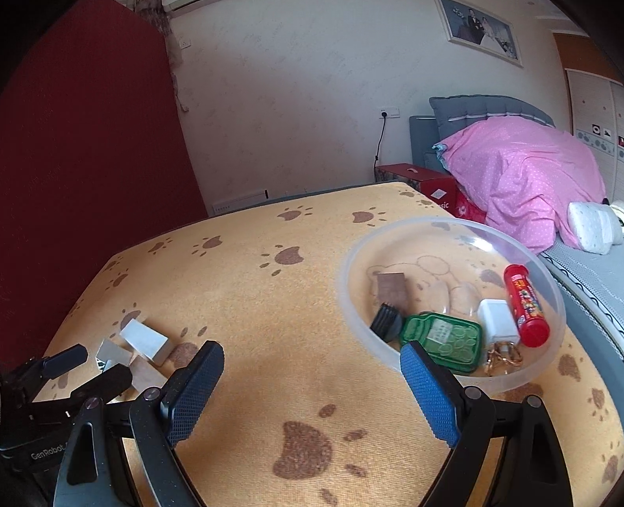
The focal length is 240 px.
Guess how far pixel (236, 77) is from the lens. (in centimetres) 120.7
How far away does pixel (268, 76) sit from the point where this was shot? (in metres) 1.238
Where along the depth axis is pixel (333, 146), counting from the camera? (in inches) 59.5
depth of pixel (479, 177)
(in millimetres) 999
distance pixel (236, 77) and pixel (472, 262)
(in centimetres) 164.7
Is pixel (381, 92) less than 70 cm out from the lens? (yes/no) no
